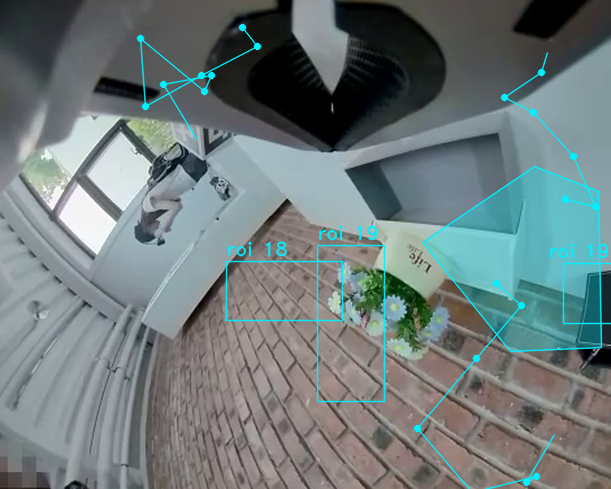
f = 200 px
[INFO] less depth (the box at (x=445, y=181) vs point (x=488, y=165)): point (x=488, y=165)
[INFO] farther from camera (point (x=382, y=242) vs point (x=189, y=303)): point (x=189, y=303)
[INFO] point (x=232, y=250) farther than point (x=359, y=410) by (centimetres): 101.8
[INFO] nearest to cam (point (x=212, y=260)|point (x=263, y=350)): point (x=263, y=350)
